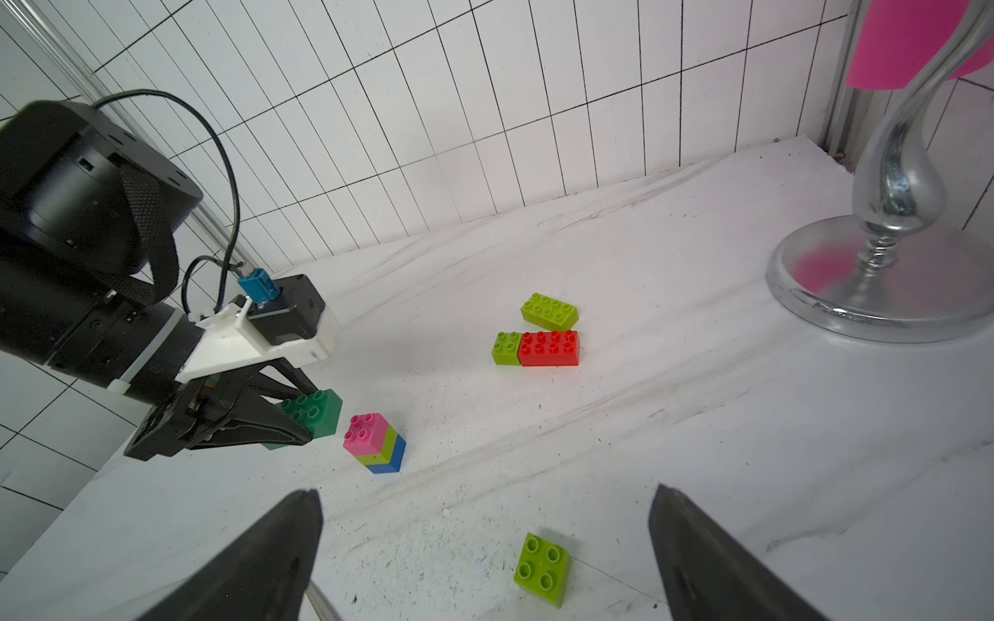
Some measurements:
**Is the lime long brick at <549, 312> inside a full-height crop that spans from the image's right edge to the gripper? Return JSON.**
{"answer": "yes"}

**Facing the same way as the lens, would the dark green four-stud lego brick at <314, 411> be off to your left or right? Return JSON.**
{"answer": "left"}

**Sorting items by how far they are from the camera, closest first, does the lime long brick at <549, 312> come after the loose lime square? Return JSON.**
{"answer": "yes"}

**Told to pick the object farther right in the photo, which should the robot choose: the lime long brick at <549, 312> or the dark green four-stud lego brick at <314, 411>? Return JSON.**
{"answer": "the lime long brick"}

